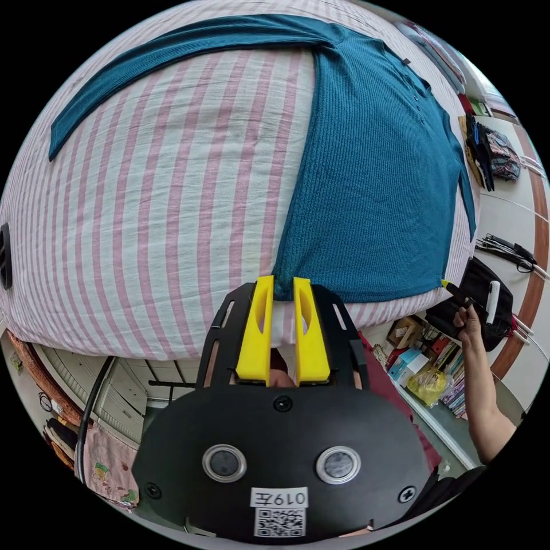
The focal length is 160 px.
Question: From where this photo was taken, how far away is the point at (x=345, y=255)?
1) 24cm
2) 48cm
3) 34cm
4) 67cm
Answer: 1)

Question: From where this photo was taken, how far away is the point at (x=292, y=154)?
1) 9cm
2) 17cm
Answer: 2)

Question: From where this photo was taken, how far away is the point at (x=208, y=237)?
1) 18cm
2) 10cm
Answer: 1)

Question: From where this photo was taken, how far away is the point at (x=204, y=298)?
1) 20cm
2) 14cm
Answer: 1)

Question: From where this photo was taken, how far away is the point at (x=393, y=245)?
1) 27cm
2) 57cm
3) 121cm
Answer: 1)

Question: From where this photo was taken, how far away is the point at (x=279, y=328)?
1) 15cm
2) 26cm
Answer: 2)

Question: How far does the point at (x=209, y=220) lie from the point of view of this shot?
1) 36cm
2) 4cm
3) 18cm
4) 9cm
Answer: 3)

